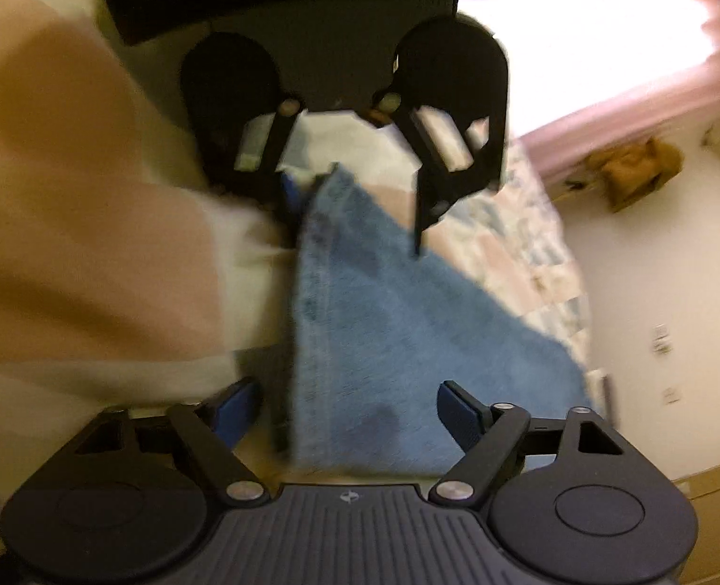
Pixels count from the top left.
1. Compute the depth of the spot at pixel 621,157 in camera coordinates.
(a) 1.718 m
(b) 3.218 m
a
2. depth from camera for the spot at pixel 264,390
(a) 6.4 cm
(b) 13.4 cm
b
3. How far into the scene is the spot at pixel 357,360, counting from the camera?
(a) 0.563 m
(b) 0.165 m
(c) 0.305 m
b
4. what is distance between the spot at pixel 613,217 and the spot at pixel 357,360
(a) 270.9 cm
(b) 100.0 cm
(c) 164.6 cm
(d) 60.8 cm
a
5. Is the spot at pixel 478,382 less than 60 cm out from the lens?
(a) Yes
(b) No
a
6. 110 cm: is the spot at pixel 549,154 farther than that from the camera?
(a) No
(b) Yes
b
